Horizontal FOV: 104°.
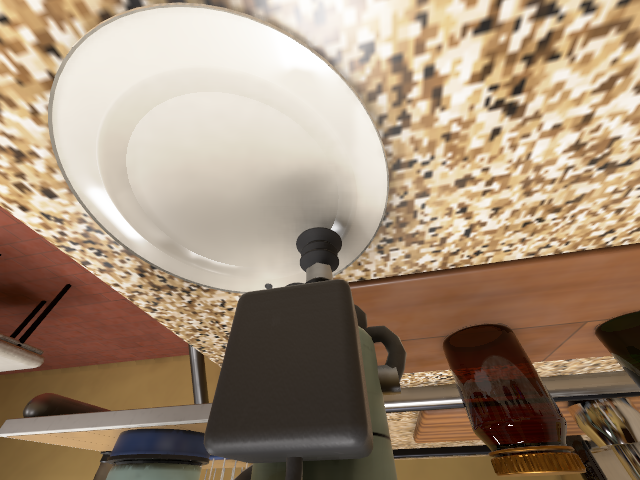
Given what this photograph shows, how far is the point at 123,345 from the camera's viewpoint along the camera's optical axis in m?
2.438

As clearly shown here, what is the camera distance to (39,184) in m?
0.133

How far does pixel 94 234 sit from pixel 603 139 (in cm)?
28.7

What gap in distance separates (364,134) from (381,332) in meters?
0.081

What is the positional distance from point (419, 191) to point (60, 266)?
89.45 inches

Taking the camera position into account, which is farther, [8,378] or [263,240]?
[8,378]

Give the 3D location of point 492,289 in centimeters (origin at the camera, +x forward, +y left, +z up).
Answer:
(20.0, -13.9, -4.0)

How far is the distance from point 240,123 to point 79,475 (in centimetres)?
339.8

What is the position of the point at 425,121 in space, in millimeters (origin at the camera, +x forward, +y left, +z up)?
(114, -48, 54)

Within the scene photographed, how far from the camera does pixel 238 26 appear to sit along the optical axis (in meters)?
0.082

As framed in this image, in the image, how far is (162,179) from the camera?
0.126 m

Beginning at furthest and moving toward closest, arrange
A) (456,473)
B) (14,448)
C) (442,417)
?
(14,448), (456,473), (442,417)

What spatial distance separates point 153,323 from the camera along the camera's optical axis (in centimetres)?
214.4

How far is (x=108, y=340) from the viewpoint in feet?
7.730

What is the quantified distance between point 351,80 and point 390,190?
0.059 metres

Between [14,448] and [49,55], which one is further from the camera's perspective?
[14,448]

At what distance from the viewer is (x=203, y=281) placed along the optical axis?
17.8cm

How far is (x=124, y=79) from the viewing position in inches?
3.61

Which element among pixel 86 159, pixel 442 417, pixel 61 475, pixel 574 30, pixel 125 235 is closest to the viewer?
pixel 574 30

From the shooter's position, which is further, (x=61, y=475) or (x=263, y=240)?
(x=61, y=475)

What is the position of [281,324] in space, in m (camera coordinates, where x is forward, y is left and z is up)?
(0.060, 0.009, -0.020)

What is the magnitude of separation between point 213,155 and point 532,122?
14.9 cm

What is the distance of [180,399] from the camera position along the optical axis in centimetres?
231.8
